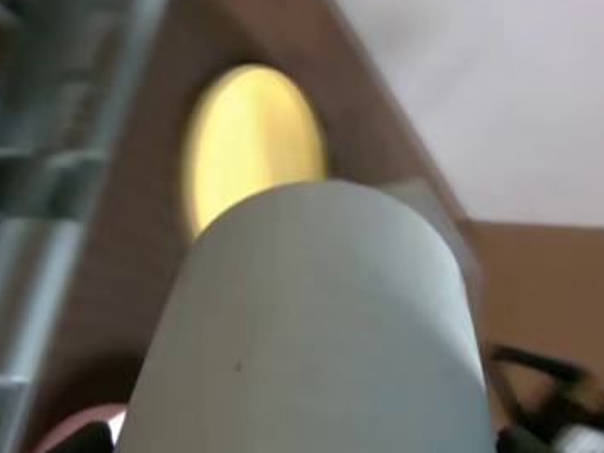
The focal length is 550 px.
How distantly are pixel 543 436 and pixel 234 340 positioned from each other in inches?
13.27

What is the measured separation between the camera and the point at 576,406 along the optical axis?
0.347 m

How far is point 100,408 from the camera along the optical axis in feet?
1.155

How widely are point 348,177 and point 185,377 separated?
57.4 cm

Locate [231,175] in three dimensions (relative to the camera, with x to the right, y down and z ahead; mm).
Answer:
(-58, -41, 457)

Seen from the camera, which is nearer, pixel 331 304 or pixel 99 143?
pixel 331 304

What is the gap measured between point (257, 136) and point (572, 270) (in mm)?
622

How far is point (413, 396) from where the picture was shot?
0.075m

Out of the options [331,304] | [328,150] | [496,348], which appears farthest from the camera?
[328,150]

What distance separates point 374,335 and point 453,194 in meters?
0.899

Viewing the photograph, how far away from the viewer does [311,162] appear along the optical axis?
21.48 inches

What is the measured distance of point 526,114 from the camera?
709mm

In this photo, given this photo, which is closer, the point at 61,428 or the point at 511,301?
the point at 61,428

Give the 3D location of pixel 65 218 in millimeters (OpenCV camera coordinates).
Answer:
(-95, -3, 222)

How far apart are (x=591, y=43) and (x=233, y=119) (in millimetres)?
388

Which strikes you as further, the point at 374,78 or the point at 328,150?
the point at 374,78

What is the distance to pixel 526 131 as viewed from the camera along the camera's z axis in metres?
0.739

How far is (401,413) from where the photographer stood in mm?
72

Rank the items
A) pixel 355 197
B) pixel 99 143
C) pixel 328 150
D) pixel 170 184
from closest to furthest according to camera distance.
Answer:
pixel 355 197
pixel 99 143
pixel 170 184
pixel 328 150

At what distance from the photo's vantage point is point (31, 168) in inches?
9.28

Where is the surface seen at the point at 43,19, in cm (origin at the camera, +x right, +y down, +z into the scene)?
(-12.5, -10.0, 27.2)

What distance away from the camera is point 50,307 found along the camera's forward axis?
215 mm

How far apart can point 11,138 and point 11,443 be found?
133mm
